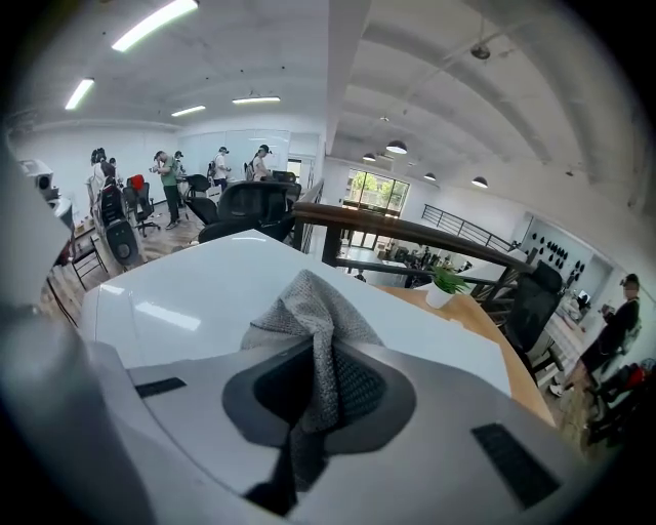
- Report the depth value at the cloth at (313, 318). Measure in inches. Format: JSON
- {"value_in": 4.1}
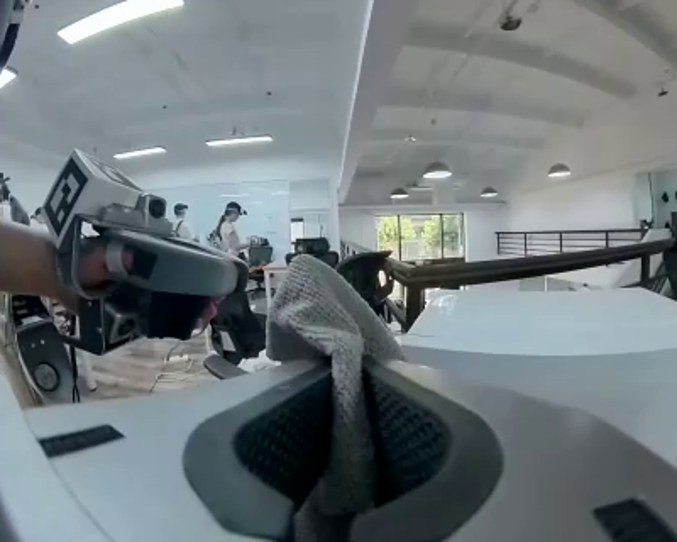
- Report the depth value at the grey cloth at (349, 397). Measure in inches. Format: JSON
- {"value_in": 3.9}
